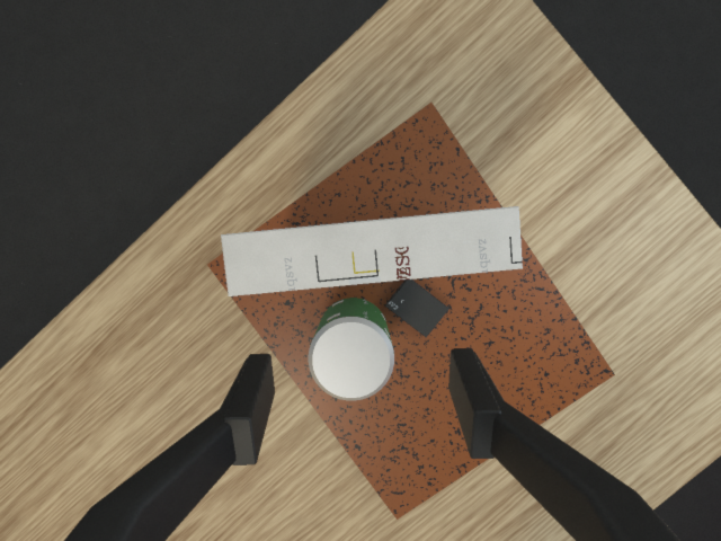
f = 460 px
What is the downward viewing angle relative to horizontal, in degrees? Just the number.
84

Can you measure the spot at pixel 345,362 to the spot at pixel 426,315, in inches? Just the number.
5.1

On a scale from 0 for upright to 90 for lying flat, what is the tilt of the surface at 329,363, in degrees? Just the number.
90

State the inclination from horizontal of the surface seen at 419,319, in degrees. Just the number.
0

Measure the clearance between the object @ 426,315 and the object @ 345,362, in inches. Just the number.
0.3

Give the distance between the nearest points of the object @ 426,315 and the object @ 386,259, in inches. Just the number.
1.0

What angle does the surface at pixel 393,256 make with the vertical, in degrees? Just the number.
90

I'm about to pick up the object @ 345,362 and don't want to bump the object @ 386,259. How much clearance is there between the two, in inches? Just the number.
1.6

